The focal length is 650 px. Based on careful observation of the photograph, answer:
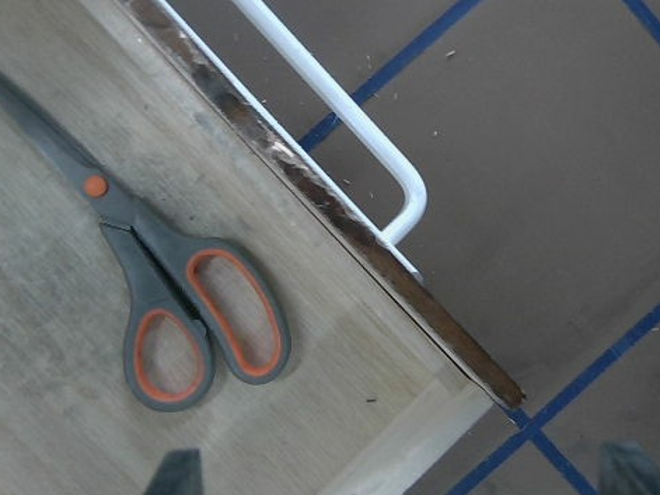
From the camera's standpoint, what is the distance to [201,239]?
0.303 meters

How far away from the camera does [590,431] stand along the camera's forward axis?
0.442m

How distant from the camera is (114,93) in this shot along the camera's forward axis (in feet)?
1.007

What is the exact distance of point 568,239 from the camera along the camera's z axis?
43.0 centimetres

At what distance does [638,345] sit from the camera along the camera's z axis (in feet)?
1.432

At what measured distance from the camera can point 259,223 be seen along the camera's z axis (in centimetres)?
31.3

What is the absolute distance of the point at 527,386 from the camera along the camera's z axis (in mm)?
439

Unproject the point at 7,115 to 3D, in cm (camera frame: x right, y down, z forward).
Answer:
(-15.0, -6.1, 30.4)

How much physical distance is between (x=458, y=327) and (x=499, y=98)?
0.221 m

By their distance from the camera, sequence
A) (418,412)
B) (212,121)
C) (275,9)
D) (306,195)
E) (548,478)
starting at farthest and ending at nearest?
(548,478), (275,9), (418,412), (212,121), (306,195)

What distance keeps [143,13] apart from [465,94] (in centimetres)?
24.1

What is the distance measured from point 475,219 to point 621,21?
16.1cm

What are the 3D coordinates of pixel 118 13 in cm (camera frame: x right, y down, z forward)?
(-8.6, -9.6, 26.5)

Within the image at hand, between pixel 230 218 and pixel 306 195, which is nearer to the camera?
pixel 306 195

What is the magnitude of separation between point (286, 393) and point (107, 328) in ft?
0.295

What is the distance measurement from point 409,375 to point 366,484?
5.6 centimetres

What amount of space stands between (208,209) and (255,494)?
5.43 inches

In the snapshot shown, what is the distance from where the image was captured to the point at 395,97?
0.422 m

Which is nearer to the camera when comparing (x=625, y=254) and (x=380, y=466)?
(x=380, y=466)

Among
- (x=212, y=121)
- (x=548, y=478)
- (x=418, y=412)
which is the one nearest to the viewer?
(x=212, y=121)

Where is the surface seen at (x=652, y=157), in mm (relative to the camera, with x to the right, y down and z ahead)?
(214, -60, 425)

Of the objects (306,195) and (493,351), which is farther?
(493,351)

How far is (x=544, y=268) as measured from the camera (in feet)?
1.417
